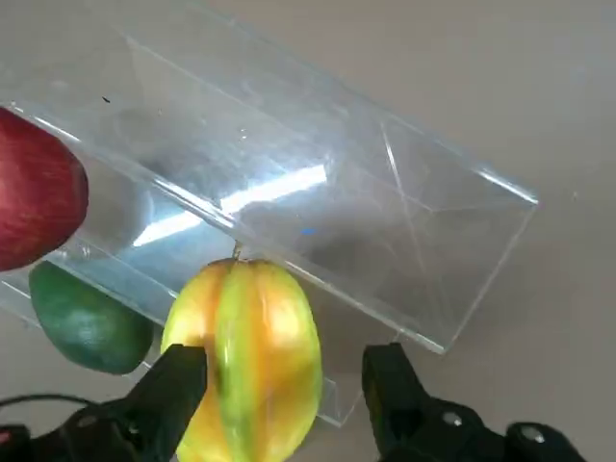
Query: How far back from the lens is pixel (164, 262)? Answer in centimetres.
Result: around 31.1 cm
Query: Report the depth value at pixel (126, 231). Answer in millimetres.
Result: around 310 mm
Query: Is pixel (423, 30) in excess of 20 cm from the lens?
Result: yes
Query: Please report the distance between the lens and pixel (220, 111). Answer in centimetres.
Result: around 30.1 cm
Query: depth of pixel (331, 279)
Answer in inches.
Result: around 12.1 in
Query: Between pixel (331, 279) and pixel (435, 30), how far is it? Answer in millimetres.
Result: around 215 mm
